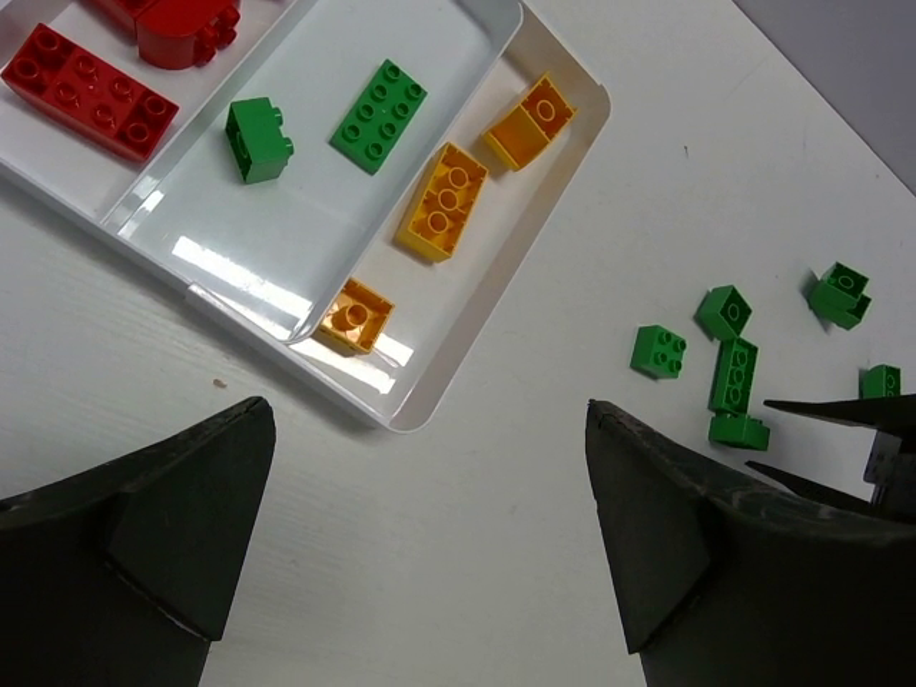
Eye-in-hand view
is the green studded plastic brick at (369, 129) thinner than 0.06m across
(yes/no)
yes
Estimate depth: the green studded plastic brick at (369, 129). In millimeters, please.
326mm
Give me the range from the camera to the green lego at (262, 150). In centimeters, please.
27.7cm
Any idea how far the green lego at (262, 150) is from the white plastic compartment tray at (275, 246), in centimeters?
5.2cm
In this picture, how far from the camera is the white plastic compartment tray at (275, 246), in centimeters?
30.7cm
